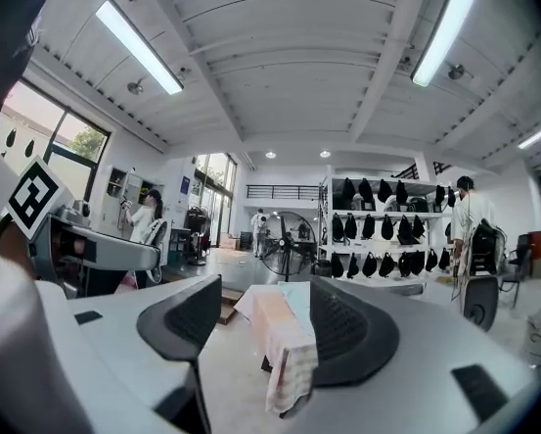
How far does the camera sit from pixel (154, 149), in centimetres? The depth is 244.7 cm.
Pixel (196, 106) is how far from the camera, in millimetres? Close to 1711 mm.
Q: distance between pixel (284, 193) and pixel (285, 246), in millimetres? Looks like 4229 mm.
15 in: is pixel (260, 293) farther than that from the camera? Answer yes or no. Yes
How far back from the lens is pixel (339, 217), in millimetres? Maybe 1619 mm.
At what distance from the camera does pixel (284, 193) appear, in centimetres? Somewhere near 581.5 cm.
